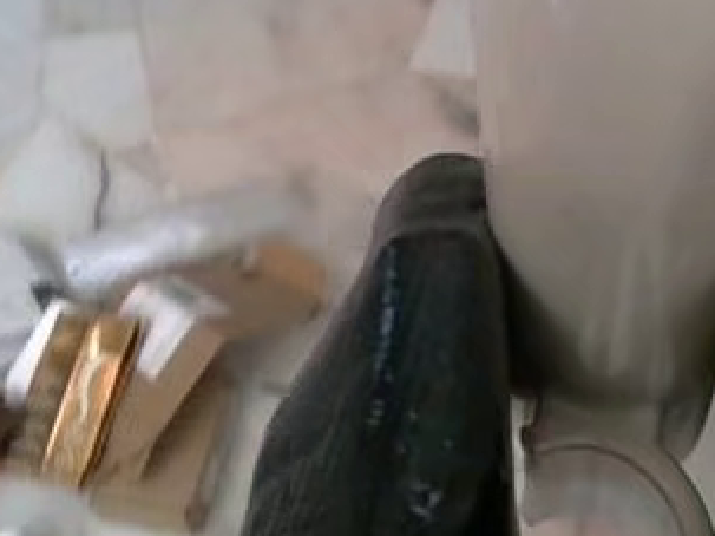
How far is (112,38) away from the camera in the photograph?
110.5cm

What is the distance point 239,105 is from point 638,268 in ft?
3.29

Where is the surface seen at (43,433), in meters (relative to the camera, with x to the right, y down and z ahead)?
(-0.245, 0.129, 0.806)

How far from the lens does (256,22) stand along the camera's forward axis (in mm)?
1115

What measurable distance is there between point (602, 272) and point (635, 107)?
1.4 centimetres

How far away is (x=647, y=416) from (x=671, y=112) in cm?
2.9

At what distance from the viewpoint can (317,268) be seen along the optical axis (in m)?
0.89

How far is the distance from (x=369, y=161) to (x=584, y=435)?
92.5 cm

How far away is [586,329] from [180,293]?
785 mm

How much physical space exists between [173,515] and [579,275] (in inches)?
29.38

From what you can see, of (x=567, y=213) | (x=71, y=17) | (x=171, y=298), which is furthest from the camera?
(x=71, y=17)

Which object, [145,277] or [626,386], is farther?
[145,277]

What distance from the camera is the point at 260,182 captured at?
98.5 cm

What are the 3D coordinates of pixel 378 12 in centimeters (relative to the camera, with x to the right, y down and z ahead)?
(2.6, -30.2, 112.1)

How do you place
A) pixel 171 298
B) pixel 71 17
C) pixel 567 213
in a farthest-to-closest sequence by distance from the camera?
pixel 71 17 > pixel 171 298 > pixel 567 213

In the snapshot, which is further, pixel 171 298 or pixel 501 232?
pixel 171 298

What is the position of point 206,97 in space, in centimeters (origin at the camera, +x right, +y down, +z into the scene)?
(-16.0, -18.4, 105.0)

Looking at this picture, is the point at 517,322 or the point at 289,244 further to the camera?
the point at 289,244

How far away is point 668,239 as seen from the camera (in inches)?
2.58

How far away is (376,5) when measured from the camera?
1126mm

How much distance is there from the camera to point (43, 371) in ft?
2.72

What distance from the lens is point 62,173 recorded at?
1000mm

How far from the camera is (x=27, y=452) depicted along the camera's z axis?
0.81 metres
